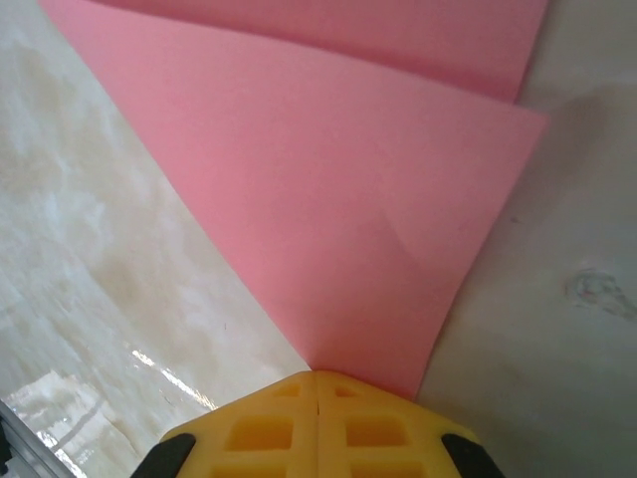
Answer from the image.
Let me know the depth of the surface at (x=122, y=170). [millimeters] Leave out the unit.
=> 107
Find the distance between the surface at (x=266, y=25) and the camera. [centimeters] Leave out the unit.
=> 6.8
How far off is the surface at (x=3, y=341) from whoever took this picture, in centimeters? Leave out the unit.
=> 21.9
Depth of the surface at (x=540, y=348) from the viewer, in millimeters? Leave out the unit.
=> 61
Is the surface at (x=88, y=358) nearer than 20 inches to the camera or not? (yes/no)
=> Yes
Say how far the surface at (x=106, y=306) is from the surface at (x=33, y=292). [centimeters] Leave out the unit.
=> 6.3
